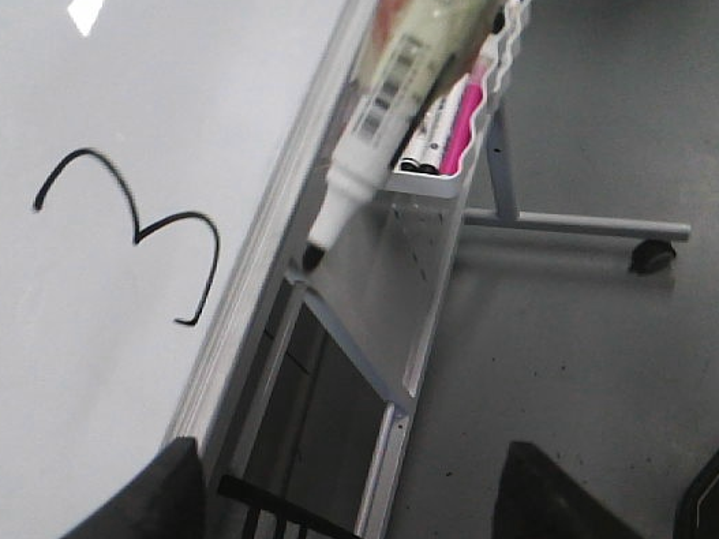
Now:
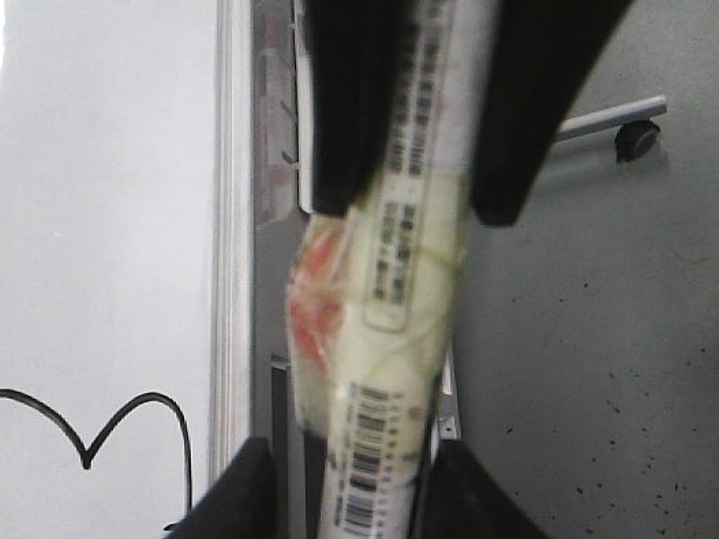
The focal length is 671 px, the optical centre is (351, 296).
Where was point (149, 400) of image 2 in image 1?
[199, 219]
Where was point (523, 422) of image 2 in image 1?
[463, 470]
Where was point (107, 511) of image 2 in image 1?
[138, 282]
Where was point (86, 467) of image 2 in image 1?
[135, 243]
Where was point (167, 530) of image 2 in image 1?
[175, 322]
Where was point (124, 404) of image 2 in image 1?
[181, 212]
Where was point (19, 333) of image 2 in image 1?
[124, 119]
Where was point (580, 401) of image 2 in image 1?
hidden
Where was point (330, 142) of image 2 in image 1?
moved
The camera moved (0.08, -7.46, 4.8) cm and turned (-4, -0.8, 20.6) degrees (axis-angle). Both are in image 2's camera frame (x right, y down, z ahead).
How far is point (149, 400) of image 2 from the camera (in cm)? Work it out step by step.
Same point in image 1: (199, 219)
Lens distortion: small
With the camera's turn undone = (199, 219) rotated by (4, 0.8, -20.6) degrees = (182, 230)
Disparity in y = 230 - 400 = -170 px
Pixels from centre = 230 - 296 = -66 px
Depth = (focal length * move down - pixels from centre * move ahead) / disparity = (671 * (-7.46) - (-66) * 4.8) / (-170) = (-5005.66 - (-316.8)) / (-170) = -4688.86 / (-170) = 27.6 cm
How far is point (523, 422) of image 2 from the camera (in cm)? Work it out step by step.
Same point in image 1: (463, 470)
Lens distortion: small
With the camera's turn undone = (463, 470) rotated by (4, 0.8, -20.6) degrees = (516, 371)
Disparity in y = 371 - 422 = -51 px
Pixels from centre = 371 - 296 = 75 px
Depth = (focal length * move down - pixels from centre * move ahead) / disparity = (671 * (-7.46) - 75 * 4.8) / (-51) = (-5005.66 - 360) / (-51) = -5365.66 / (-51) = 105.2 cm
